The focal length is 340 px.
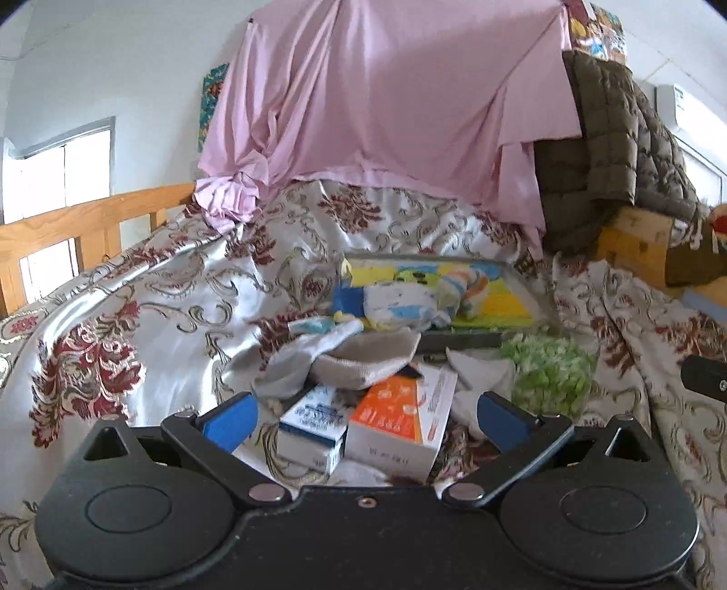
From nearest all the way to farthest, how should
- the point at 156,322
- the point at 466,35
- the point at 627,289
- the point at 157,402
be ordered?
the point at 157,402 → the point at 156,322 → the point at 627,289 → the point at 466,35

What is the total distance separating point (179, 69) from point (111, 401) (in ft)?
4.670

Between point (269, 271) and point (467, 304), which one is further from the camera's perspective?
point (269, 271)

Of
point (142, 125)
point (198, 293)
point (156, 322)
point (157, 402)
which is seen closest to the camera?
point (157, 402)

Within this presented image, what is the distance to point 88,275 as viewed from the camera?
40.4cm

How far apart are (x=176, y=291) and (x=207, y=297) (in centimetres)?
4.5

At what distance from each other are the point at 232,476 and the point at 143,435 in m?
0.039

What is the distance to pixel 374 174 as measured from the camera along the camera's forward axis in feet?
2.850

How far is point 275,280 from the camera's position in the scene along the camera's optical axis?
0.607 meters

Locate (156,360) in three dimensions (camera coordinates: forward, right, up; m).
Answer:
(0.270, -0.196, -0.043)

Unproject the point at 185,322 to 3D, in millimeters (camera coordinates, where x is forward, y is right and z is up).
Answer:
(341, -204, -10)

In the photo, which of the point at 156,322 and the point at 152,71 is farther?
the point at 152,71

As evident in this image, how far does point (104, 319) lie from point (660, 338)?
752 millimetres

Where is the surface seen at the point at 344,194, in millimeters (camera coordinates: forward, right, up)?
(819, -61, 302)

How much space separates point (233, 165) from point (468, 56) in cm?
93.5

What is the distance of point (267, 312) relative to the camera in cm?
49.7

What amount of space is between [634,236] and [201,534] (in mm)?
905

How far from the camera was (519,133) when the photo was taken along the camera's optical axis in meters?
0.792

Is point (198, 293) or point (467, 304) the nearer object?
point (198, 293)

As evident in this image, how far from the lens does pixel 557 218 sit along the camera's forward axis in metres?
0.789

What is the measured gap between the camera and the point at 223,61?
38.21 inches

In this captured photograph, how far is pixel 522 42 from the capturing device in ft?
2.903

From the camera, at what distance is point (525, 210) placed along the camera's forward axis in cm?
80.7
